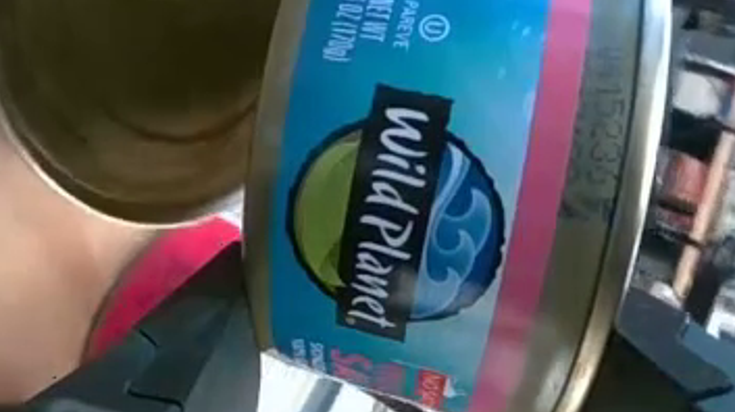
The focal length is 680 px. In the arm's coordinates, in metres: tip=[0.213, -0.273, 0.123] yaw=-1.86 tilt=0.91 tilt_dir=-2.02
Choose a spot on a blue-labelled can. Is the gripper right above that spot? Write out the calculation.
Blue-labelled can: pixel (459, 155)
Spot straight below the gripper: (212, 186)
Error right in the picture ≈ -0.012 m, ignoring height (the point only appears right of the landing spot because of the viewpoint)
Error up in the picture ≈ 0.031 m
Picture right, in the arm's axes = (cos(yaw), sin(yaw)) = (cos(-1.86), sin(-1.86)) = (-0.285, -0.958)
Picture up, in the arm's axes = (-sin(yaw), cos(yaw)) = (0.958, -0.285)
Move = error right · picture right + error up · picture up = -0.012 · (-0.285, -0.958) + 0.031 · (0.958, -0.285) = (0.033, 0.003) m
Target = tip + move = (0.213, -0.273) + (0.033, 0.003) = (0.246, -0.270) m
Distance to move = √(0.033² + 0.003²) = 0.033 m
Lined up (within 0.02 m)? 0.033 ≥ 0.02, so no
